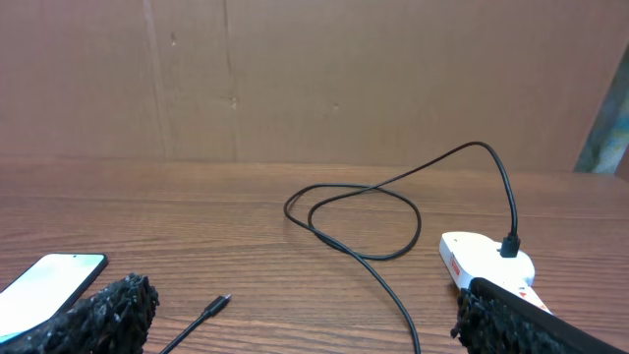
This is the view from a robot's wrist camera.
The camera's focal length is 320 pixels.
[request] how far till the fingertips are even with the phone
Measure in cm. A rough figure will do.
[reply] 18 centimeters.
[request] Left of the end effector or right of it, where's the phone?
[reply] Left.
